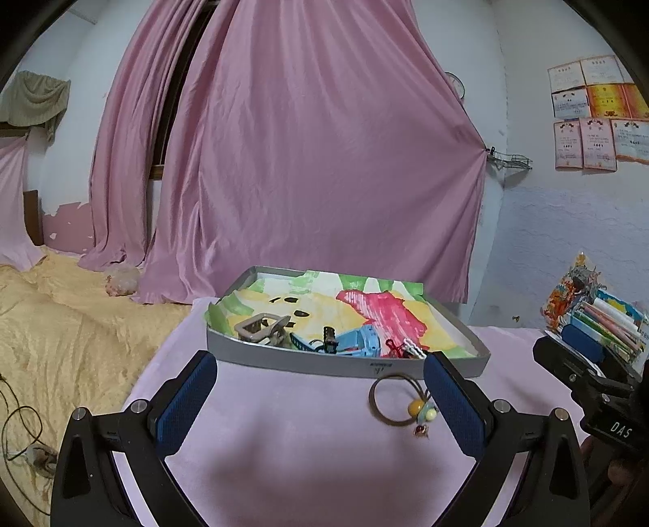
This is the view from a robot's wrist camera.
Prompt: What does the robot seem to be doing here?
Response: It seems to be tidying small items on the table, perhaps moving the loop with beads into the tray.

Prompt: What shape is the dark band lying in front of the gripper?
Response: A round loop

Prompt: What's the length of the vector from the grey tray located at (308, 367) to the point located at (364, 312)? I need it in cm.
Response: Estimated: 19.6 cm.

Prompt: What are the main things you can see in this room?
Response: Curtains, a bed, a covered table, a tray of small items, a bracelet-like loop, books and wall certificates

Prompt: how far away is the spot at pixel (422, 144) from the camera in this shot
I need it in cm.
Response: 98.3 cm.

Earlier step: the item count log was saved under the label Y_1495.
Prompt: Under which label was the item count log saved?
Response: Y_1495

